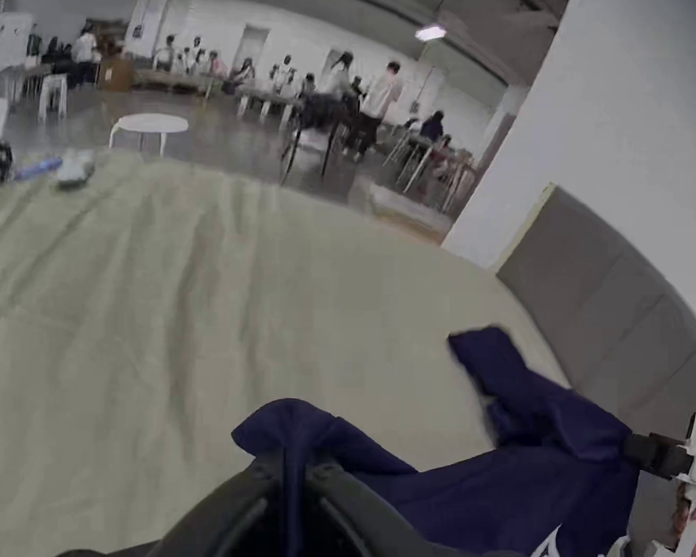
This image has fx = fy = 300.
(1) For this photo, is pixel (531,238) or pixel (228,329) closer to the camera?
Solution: pixel (228,329)
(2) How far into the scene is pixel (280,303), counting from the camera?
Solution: 12.8in
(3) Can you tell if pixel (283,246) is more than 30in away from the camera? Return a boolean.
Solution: false
